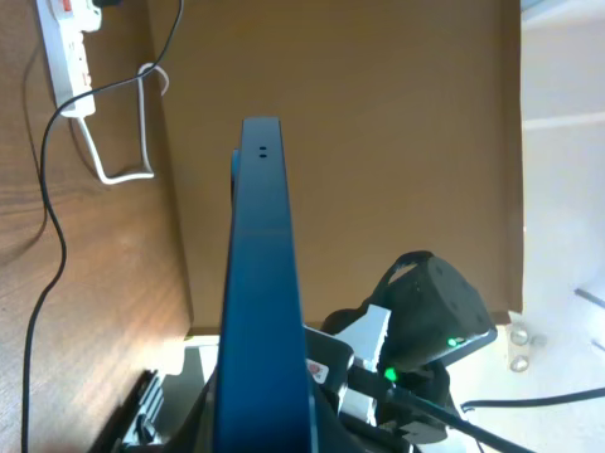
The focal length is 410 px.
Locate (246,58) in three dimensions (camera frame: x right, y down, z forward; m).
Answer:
(-0.123, -0.366, 0.882)

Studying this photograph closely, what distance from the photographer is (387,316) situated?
0.211 metres

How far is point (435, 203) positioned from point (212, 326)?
610mm

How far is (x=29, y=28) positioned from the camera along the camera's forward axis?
0.434 meters

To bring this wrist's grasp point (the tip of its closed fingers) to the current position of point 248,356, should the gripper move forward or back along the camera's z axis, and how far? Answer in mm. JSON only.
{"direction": "back", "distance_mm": 20}

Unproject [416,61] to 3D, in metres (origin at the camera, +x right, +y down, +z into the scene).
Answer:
(0.240, -0.352, 0.891)

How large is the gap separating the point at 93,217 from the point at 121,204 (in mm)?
98

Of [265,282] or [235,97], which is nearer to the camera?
[265,282]

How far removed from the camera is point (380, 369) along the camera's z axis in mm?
274

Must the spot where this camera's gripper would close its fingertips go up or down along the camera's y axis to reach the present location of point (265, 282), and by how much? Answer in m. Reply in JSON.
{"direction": "up", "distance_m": 0.022}

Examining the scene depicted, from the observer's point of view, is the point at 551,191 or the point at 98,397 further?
the point at 551,191

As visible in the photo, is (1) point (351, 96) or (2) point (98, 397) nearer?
(2) point (98, 397)

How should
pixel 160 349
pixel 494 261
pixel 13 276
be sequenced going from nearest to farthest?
pixel 13 276 < pixel 160 349 < pixel 494 261

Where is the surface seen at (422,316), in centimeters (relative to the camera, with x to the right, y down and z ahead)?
(7.2, 5.4, 25.5)

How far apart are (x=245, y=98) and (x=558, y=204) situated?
233.7cm

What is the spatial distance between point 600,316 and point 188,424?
3285 millimetres

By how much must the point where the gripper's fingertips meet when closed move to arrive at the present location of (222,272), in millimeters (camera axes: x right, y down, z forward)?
(-187, 78, 890)

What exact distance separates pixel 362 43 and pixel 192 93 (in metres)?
0.385

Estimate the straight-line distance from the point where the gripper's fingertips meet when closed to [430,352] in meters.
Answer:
0.190

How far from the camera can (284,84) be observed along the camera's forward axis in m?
0.892

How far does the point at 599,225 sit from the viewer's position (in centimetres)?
259.5

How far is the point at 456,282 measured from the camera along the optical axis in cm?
28.2

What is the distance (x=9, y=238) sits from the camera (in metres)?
0.373

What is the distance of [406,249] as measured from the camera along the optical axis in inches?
37.88

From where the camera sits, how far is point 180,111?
90.7 cm

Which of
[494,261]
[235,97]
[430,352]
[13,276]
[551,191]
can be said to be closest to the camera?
[430,352]

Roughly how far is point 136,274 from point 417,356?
547mm
